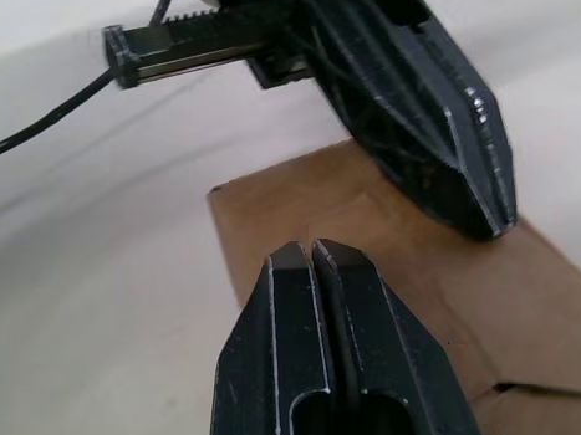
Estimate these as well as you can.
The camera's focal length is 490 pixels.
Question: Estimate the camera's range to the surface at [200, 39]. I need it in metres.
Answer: 0.127 metres

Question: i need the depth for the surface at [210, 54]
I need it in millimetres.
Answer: 129 millimetres

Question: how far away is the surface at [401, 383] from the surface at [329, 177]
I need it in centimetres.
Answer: 7.8 centimetres

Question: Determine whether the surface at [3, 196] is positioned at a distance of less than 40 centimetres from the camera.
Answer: yes

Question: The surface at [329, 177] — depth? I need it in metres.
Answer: 0.131 metres

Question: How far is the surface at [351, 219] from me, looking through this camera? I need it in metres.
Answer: 0.119 metres

